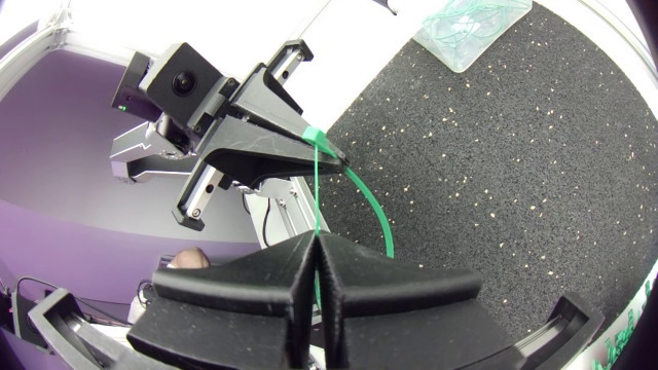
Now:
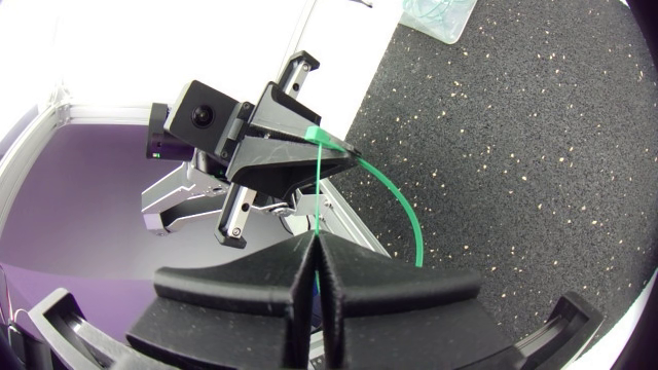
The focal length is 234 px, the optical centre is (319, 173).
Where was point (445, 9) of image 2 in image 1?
[461, 39]
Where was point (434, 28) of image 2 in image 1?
[445, 53]
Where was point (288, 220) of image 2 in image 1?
[249, 199]
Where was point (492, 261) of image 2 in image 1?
hidden
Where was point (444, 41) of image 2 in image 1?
[451, 68]
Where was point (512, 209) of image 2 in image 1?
[474, 240]
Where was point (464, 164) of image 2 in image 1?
[437, 187]
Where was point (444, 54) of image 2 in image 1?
[447, 80]
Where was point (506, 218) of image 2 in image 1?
[466, 248]
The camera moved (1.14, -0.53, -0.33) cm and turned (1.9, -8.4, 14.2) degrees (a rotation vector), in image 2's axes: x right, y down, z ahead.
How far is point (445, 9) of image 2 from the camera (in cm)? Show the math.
Match in image 1: (461, 39)
Lens distortion: too large to triangulate
Depth by eye ≈ 21.7 cm
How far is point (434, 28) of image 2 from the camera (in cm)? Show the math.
Match in image 1: (445, 53)
Lens distortion: too large to triangulate
Depth by eye ≈ 24.7 cm
